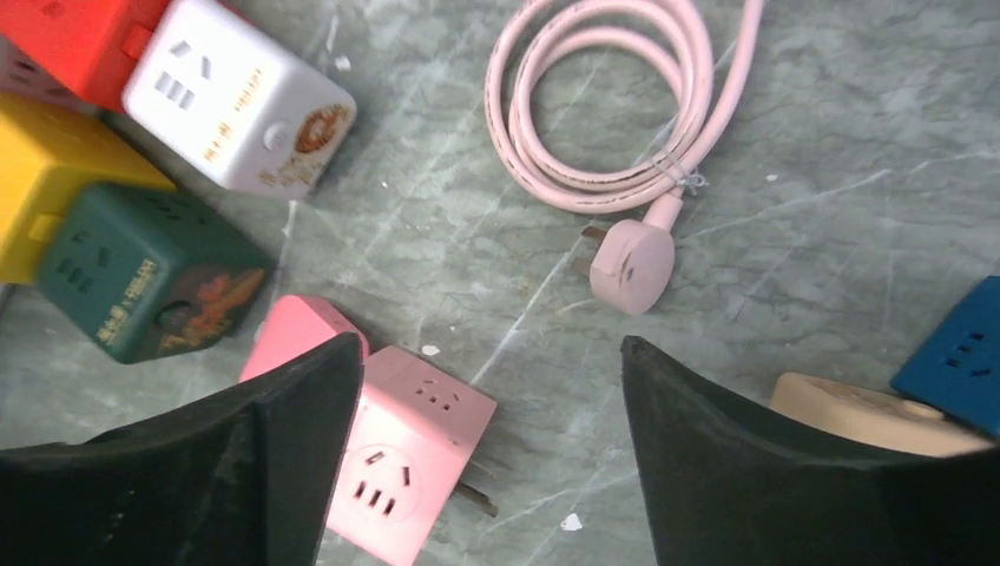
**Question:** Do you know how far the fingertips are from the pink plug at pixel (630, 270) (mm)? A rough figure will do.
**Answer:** 71

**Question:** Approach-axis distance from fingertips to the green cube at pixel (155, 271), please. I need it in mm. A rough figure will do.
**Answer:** 47

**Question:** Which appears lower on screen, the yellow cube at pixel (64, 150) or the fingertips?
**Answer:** The fingertips

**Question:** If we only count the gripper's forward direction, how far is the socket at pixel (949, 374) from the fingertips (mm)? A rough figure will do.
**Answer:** 14

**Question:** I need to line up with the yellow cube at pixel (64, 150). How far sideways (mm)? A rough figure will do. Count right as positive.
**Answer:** -175

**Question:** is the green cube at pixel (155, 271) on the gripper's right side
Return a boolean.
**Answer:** False

